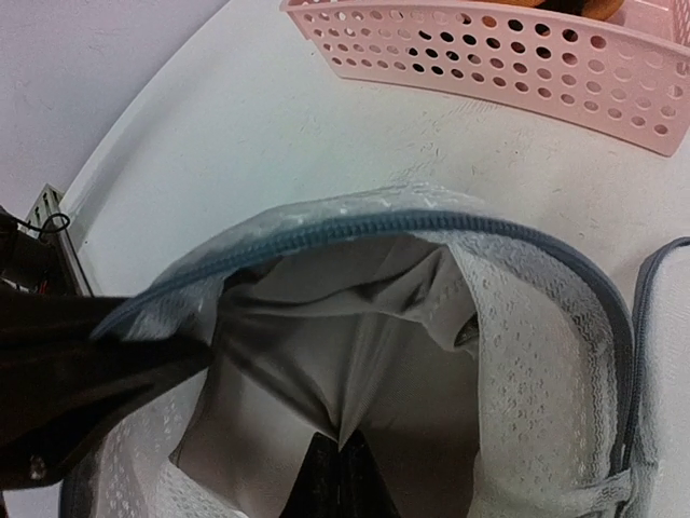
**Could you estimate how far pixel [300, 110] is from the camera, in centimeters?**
Around 29.9 cm

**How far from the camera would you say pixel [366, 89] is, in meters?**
Around 0.276 m

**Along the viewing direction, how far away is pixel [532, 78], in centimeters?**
Around 17.7 cm

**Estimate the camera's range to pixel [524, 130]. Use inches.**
Around 8.0 in

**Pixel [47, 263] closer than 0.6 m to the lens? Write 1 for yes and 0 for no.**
1

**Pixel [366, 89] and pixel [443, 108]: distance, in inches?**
Around 2.8 in

